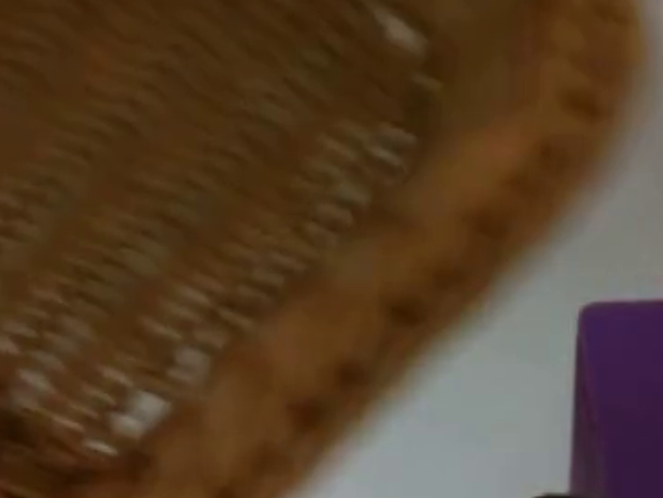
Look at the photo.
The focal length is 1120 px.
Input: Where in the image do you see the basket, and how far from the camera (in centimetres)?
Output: (133, 228), 37.0 centimeters
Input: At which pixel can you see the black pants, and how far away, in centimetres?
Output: no black pants in view
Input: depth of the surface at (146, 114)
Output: 37.1 centimeters
